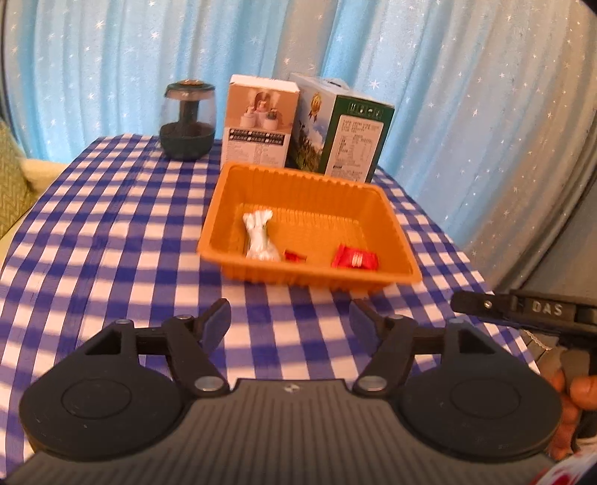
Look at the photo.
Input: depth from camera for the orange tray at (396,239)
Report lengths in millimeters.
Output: Around 386 mm
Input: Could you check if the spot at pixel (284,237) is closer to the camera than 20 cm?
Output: Nope
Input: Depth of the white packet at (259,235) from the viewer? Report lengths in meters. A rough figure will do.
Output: Around 0.38 m
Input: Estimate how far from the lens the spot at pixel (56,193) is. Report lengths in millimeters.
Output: Around 379 mm
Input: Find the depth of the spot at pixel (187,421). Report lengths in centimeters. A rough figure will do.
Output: Around 5 cm
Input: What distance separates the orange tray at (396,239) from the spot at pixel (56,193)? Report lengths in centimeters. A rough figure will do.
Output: Around 60 cm
